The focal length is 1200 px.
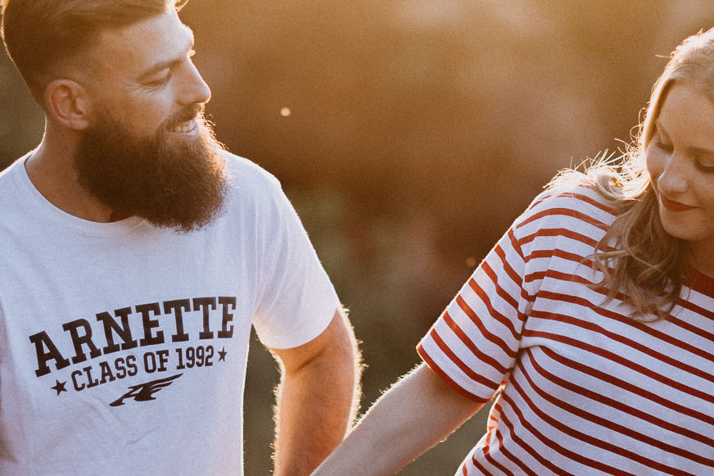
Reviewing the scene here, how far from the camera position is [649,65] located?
39.4 ft

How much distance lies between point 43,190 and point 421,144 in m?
10.2

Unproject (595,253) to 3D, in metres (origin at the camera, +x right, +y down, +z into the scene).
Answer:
(0.43, 0.03, 2.13)

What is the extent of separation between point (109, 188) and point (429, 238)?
9860mm

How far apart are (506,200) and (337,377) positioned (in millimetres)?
9462

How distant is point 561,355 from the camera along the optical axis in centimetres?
210

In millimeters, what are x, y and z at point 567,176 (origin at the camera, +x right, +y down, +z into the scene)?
(411, -119, 2343)

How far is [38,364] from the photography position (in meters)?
2.20

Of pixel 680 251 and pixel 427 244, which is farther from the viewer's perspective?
pixel 427 244

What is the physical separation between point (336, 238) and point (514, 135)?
8.09 feet

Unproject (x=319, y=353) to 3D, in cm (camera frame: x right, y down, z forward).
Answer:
(-8, 26, 270)

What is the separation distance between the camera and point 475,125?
12183 millimetres

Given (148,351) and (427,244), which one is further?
(427,244)

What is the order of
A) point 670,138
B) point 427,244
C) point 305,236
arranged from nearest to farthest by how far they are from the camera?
point 670,138 → point 305,236 → point 427,244

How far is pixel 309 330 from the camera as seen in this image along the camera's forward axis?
8.67 feet

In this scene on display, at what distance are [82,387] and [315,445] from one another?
1.99 ft

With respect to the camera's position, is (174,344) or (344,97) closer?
(174,344)

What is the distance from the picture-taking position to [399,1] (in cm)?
1270

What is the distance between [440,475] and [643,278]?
227 inches

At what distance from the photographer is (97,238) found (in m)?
2.30

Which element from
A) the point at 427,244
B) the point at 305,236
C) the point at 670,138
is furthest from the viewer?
the point at 427,244

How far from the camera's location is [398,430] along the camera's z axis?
227 cm

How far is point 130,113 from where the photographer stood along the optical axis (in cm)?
231
